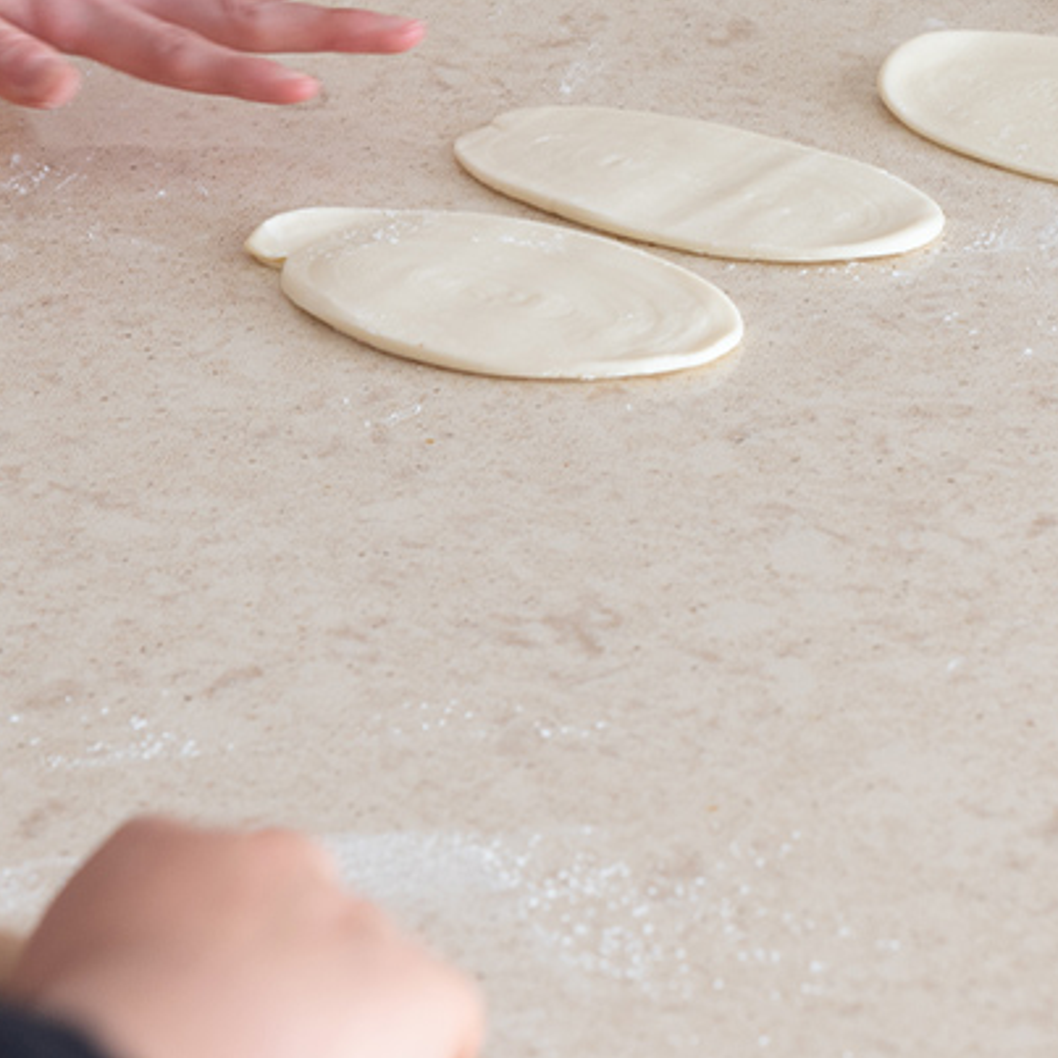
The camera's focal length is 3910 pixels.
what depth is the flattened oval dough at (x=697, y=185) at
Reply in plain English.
The camera depth at the flattened oval dough at (x=697, y=185) is 42 in.

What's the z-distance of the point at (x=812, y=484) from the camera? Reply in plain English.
The z-distance from the camera to the point at (x=812, y=484) is 38 in.

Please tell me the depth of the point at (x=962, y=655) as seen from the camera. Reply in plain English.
The point at (x=962, y=655) has a depth from the camera of 36 in.

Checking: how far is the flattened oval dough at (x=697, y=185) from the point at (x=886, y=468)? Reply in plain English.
The segment joining the flattened oval dough at (x=697, y=185) and the point at (x=886, y=468) has a length of 5 in.

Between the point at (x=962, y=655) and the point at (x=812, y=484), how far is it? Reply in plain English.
The vector from the point at (x=812, y=484) to the point at (x=962, y=655) has a length of 3 in.

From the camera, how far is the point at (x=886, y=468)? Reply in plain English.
In this image, the depth of the point at (x=886, y=468) is roughly 38 in.

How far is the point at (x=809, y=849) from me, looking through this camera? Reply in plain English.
Looking through the camera, the point at (x=809, y=849) is about 34 in away.

